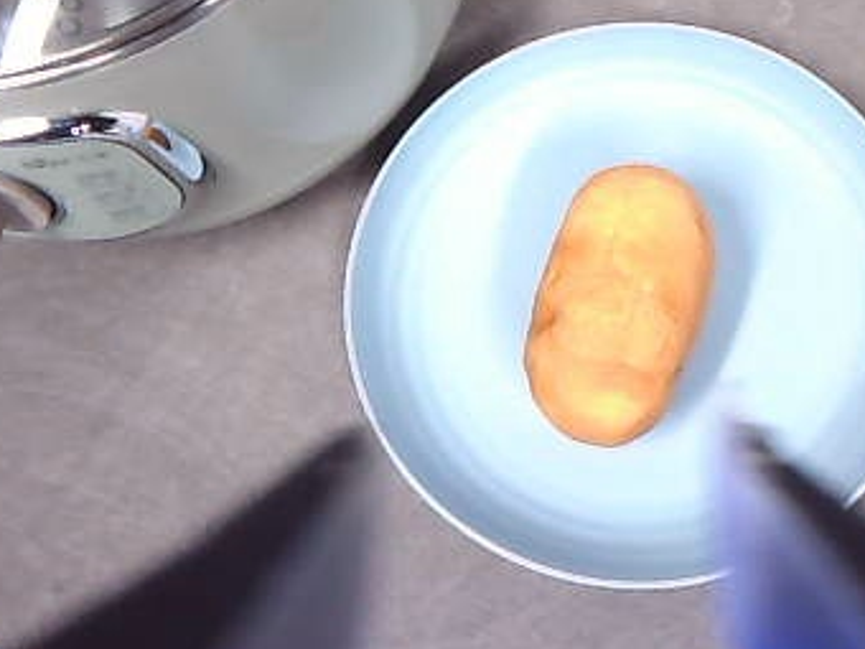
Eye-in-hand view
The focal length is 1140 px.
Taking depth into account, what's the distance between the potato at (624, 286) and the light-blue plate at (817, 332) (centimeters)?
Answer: 8.5 cm
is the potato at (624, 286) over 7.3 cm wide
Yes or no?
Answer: no
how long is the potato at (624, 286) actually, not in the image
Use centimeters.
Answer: 9.1 cm
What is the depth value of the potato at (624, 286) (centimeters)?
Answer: 35.7 cm
